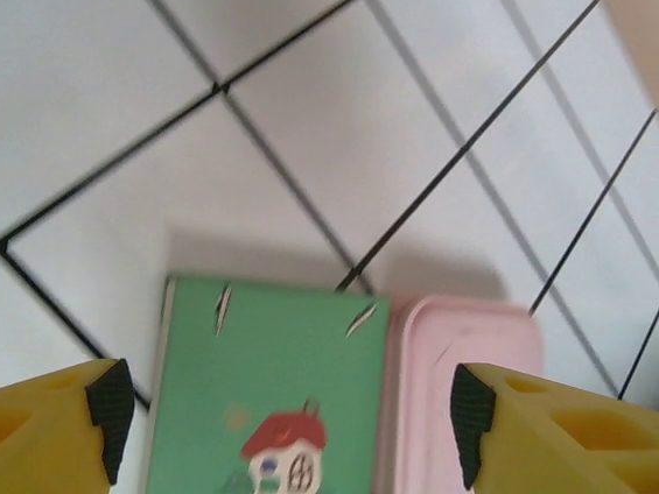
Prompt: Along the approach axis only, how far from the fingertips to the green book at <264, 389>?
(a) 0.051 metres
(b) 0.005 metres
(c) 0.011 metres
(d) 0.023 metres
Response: a

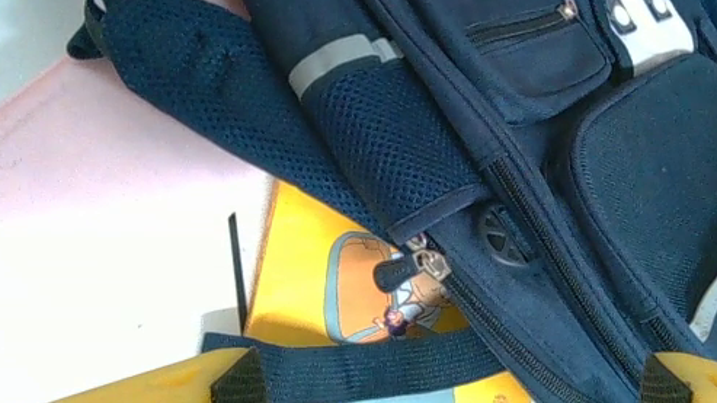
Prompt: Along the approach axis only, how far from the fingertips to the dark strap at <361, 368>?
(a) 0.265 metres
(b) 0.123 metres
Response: b

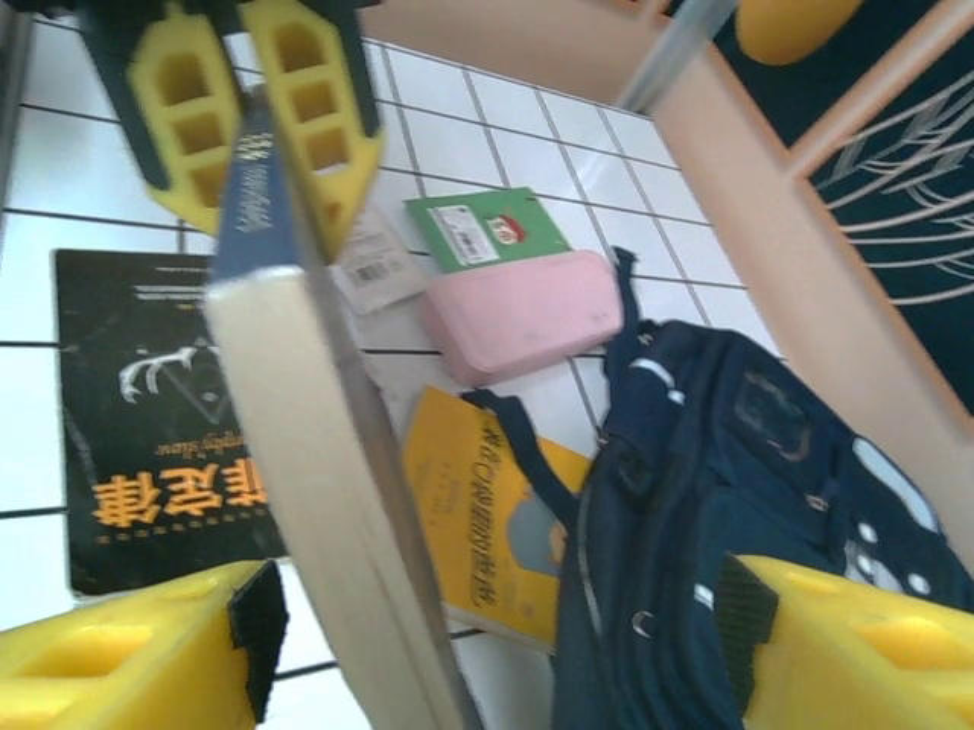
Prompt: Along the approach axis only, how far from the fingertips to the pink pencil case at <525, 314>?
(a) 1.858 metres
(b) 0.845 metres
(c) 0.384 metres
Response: c

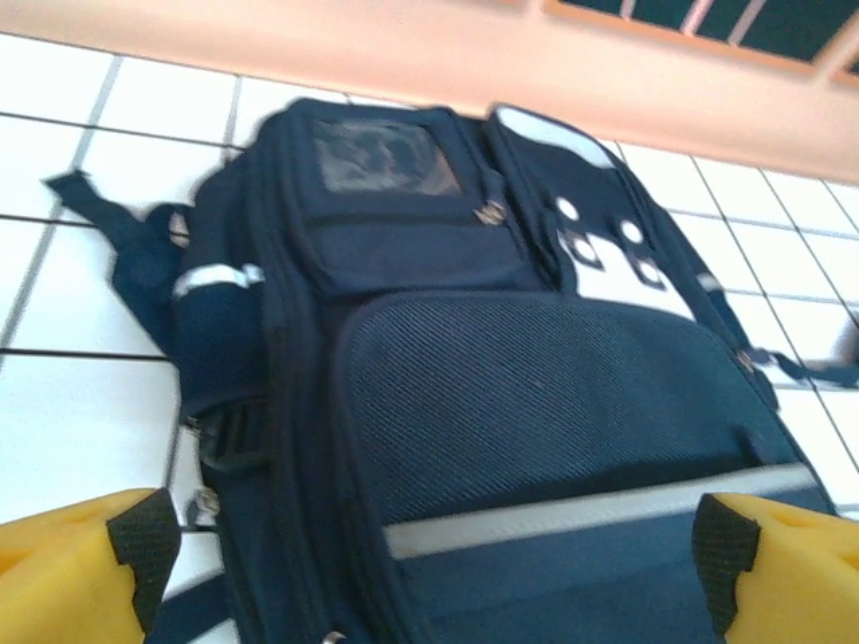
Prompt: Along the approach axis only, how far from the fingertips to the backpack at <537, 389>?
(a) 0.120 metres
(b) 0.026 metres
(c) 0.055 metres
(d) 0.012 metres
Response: a

